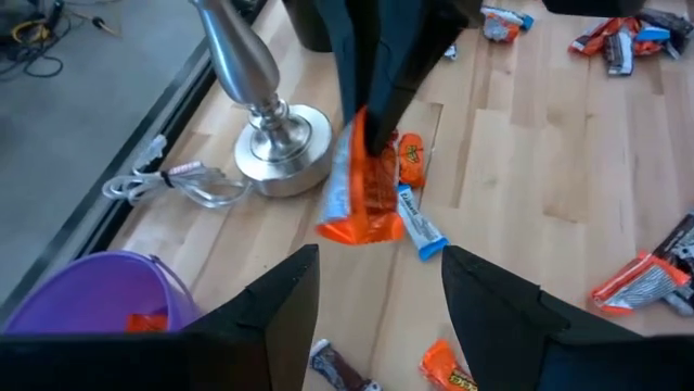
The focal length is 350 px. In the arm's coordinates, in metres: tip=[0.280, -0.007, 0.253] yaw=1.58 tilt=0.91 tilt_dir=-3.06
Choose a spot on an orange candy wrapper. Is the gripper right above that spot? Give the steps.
Orange candy wrapper: at (360, 221)
Where the gripper would land: (390, 364)
Error right in the image ~ -0.009 m
Error up in the image ~ 0.026 m
Image right, in the arm's axes = (cos(yaw), sin(yaw)) = (cos(1.58), sin(1.58)) = (-0.009, 1.000)
Image up, in the arm's axes = (-sin(yaw), cos(yaw)) = (-1.000, -0.009)
Move = error right * image right + error up * image up = -0.009 * (-0.009, 1.000) + 0.026 * (-1.000, -0.009) = (-0.026, -0.009) m
New position = tip + move = (0.280, -0.007) + (-0.026, -0.009) = (0.254, -0.016) m
Distance to move = sqrt((-0.026)**2 + (-0.009)**2) = 0.028 m
Lined up (within 0.02 m)? 0.028 >= 0.02, so no
